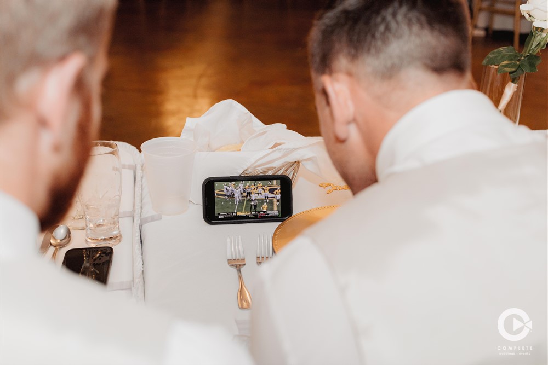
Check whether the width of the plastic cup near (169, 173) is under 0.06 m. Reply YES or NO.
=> NO.
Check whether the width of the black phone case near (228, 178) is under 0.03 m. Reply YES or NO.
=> NO.
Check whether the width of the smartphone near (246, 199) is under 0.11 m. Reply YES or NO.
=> YES.
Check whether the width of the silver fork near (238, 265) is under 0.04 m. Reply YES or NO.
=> YES.
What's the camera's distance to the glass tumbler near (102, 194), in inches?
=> 49.5 in.
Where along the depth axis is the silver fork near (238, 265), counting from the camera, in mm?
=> 1226 mm.
